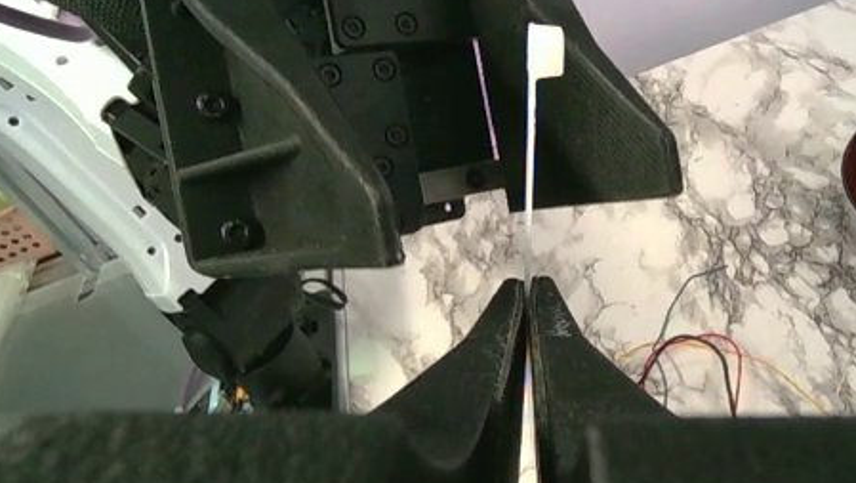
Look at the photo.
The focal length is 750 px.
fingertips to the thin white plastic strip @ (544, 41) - 5.8 cm
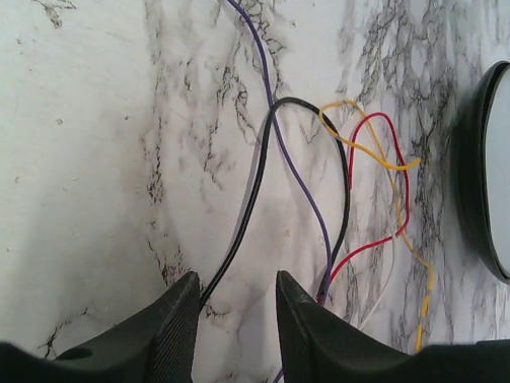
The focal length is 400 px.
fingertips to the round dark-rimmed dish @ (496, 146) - 32.6 cm
